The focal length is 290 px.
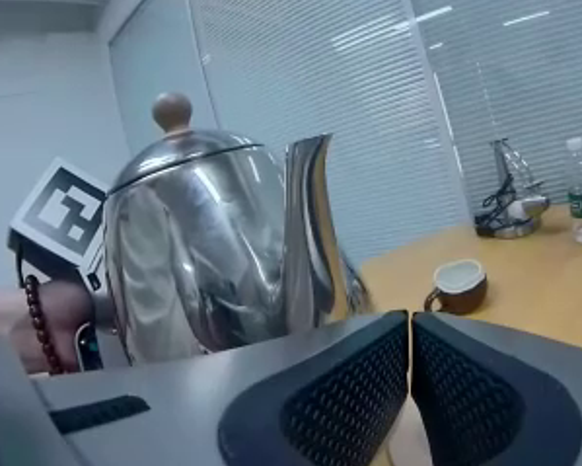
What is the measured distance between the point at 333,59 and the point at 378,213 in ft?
2.056

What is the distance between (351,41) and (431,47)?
307mm

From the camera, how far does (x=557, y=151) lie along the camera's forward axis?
2.033 feet

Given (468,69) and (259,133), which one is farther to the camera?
(259,133)

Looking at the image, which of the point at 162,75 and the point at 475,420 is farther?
the point at 162,75

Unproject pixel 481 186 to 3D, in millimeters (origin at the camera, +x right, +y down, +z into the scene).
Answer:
(624, -138, 830)

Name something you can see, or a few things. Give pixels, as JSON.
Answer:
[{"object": "kettle", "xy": [207, 242]}]

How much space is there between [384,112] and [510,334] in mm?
1019

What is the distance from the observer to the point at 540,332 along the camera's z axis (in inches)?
12.76

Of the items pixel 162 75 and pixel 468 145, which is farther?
pixel 162 75

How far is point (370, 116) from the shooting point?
3.241 ft

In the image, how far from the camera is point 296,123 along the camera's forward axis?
47.22 inches

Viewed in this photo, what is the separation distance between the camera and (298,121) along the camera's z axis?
1.192m

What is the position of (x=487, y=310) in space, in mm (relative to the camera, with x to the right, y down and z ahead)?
(316, 149, 427)

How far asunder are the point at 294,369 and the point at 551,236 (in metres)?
0.705

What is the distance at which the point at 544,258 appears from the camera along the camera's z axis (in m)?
0.453

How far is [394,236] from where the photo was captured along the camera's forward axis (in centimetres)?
112.7

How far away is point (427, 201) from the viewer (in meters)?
0.985
